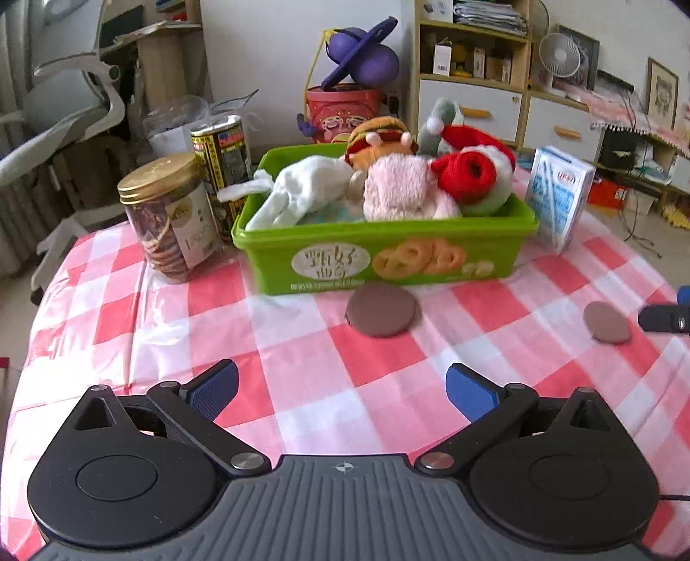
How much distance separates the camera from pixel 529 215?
0.24 metres

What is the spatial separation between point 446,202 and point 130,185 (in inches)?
10.67

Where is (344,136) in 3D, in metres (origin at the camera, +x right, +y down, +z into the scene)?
(0.002, -0.527, 1.007)

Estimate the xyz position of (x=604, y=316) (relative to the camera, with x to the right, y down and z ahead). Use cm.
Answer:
(24.1, 2.3, 22.6)

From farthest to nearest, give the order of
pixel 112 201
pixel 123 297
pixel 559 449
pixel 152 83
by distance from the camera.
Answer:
pixel 112 201 > pixel 152 83 > pixel 123 297 > pixel 559 449

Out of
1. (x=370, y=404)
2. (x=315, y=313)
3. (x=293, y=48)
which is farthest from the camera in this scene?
(x=293, y=48)

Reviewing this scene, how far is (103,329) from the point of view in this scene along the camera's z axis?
0.25 m

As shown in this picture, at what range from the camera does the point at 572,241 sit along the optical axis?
0.32m

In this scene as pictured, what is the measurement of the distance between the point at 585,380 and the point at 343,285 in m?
0.21

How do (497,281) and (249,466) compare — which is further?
(497,281)

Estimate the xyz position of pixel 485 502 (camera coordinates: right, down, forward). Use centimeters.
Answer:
(2.5, 3.8, 4.4)

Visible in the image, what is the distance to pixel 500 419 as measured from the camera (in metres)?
0.07

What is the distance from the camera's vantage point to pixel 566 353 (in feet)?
0.68

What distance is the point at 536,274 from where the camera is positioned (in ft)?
0.92

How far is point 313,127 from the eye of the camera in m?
1.03

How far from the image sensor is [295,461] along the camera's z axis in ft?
0.20

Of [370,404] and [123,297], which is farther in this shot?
[123,297]

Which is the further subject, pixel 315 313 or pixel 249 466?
pixel 315 313

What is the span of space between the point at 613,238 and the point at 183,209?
529mm

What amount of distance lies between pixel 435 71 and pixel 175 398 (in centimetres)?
109.1

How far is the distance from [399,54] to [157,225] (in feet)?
3.75

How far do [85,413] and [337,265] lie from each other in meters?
0.20

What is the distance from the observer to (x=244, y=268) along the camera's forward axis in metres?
0.30
